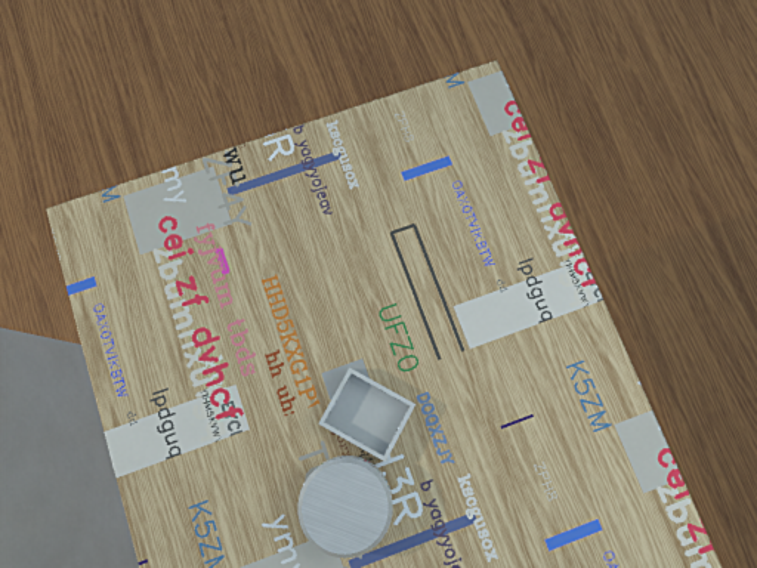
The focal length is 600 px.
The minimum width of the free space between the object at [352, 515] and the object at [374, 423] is 0.8 cm.
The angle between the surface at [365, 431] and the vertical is 89°.
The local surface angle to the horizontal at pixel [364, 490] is 0°.
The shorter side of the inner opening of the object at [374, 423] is 5.2 cm.
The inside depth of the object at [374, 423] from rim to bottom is 1.7 cm.
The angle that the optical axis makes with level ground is 78°.
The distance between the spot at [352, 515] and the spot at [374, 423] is 8.6 cm.
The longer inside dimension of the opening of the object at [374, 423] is 6.4 cm.
